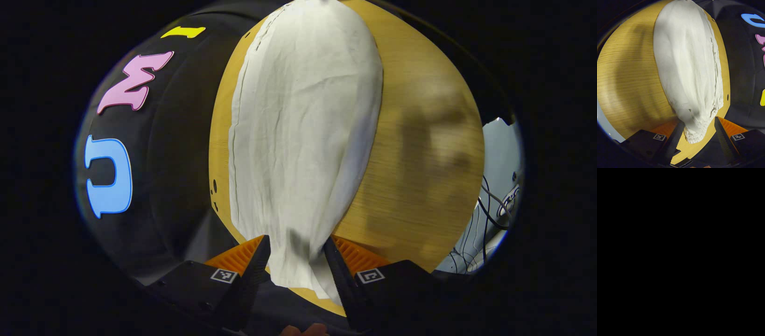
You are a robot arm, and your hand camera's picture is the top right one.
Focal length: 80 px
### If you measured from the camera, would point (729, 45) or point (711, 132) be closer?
point (711, 132)

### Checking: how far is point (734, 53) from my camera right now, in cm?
48.2

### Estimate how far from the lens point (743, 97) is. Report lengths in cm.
49.0

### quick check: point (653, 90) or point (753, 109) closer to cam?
point (653, 90)

